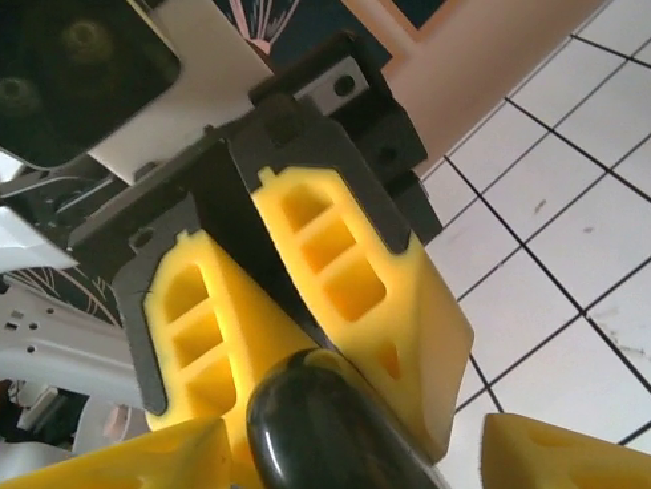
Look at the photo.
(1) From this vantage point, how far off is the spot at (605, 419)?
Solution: 35.8 centimeters.
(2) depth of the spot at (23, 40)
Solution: 9.8 centimeters.
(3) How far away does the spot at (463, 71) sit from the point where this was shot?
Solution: 68.2 centimeters.
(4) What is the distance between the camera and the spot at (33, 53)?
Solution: 10.1 centimeters.
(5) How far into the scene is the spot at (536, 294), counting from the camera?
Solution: 45.5 centimeters.
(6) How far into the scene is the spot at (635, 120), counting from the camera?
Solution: 47.4 centimeters.
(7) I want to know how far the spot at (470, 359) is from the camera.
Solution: 47.1 centimeters.
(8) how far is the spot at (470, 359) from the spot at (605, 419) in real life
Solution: 13.1 centimeters.
